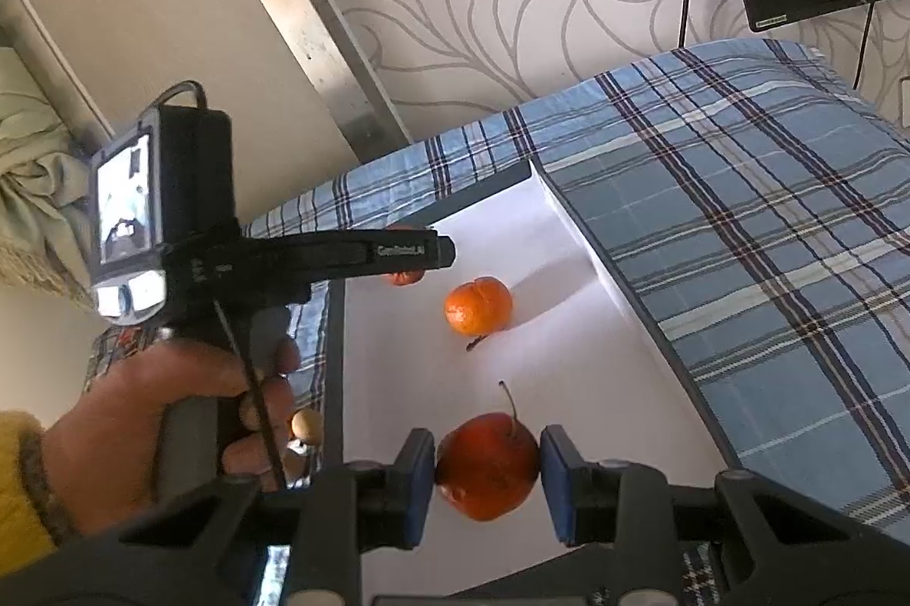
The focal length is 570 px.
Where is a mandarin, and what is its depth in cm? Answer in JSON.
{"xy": [478, 307], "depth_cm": 33.4}
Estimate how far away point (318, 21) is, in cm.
56.2
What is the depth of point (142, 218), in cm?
18.1
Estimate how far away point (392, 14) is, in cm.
61.9
